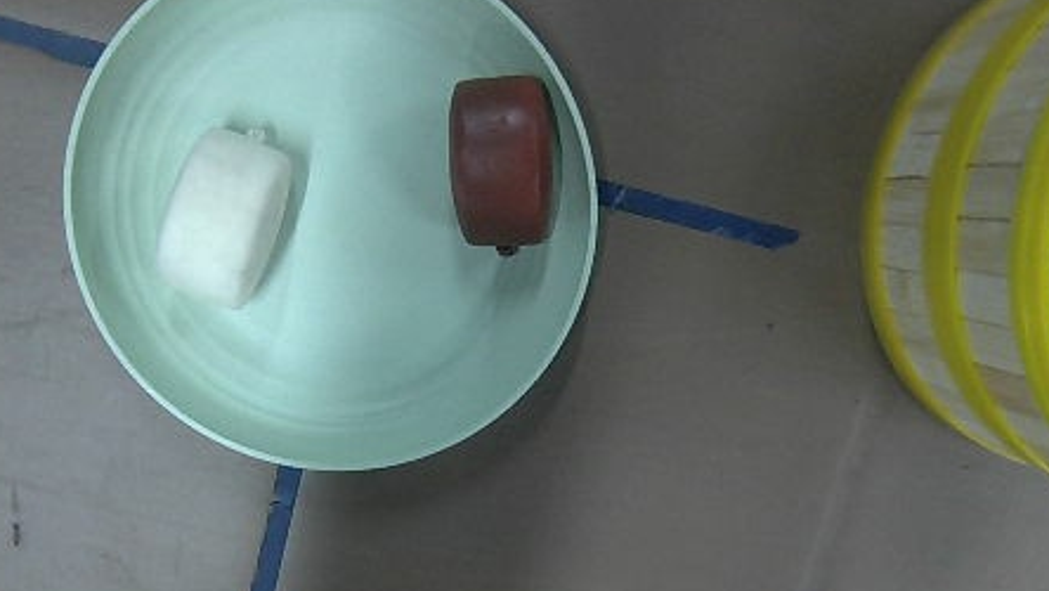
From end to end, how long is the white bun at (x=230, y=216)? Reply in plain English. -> Lengthwise, the white bun at (x=230, y=216) comes in at around 0.066 metres.
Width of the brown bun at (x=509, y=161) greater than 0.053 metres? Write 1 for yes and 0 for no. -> 0
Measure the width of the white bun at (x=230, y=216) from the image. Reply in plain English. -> A gripper closing on the white bun at (x=230, y=216) needs an opening of about 0.041 metres.
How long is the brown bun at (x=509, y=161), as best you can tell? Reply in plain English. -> The span of the brown bun at (x=509, y=161) along its longest direction is 0.067 metres.
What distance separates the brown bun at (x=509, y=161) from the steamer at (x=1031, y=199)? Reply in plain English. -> Straight-line distance, the brown bun at (x=509, y=161) to the steamer: 0.176 metres.
